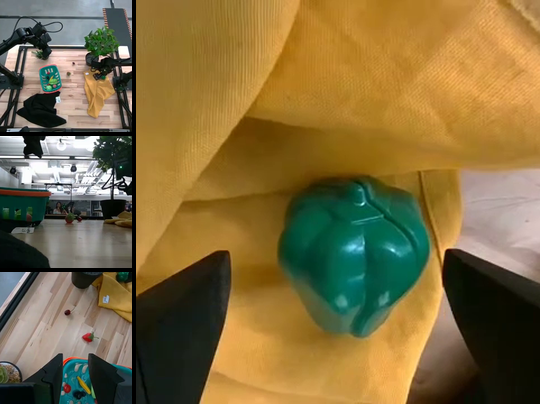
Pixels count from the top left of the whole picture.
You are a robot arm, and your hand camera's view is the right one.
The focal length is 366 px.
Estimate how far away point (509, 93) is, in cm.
8.1
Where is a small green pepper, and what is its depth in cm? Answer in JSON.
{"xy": [355, 269], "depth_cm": 10.6}
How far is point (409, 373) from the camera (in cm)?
14.0
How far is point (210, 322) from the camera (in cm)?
9.0
